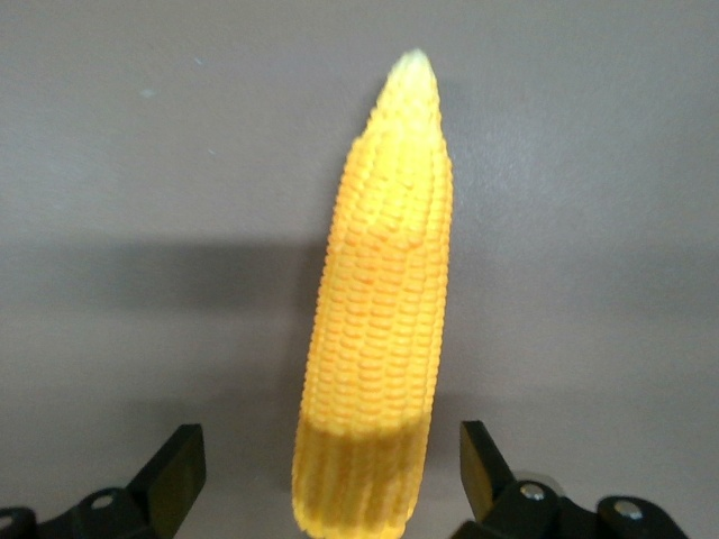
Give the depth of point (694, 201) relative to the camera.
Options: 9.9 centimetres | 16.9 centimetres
16.9 centimetres
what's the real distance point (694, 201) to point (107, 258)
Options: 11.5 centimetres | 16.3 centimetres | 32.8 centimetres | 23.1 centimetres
23.1 centimetres
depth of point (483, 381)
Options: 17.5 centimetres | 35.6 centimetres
17.5 centimetres
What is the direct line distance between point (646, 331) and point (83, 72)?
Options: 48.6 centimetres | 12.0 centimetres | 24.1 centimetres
24.1 centimetres
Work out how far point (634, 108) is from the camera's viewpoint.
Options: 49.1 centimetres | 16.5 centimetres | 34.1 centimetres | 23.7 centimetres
16.5 centimetres
